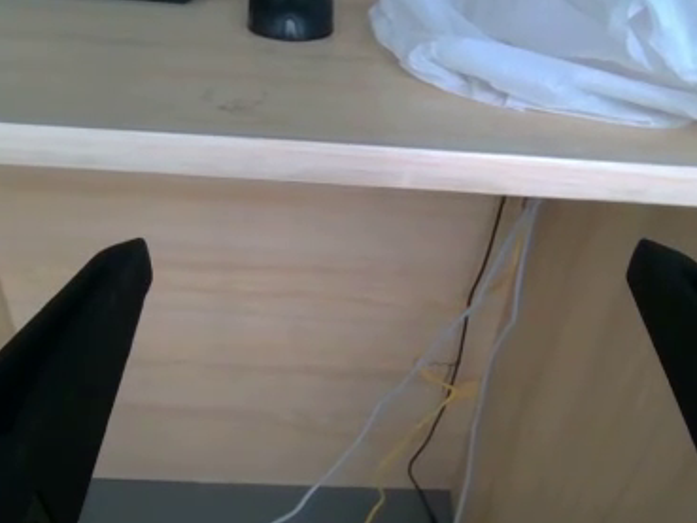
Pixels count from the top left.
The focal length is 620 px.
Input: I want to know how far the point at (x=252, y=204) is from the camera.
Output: ~87.8 centimeters.
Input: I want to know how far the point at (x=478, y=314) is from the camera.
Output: ~96.5 centimeters.
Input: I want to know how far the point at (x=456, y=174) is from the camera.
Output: ~28.2 centimeters.
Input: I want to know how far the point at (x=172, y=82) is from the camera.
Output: ~32.0 centimeters.
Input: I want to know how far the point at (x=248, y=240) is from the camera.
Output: ~91.0 centimeters.
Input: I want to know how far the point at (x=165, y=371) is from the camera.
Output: ~106.2 centimeters.
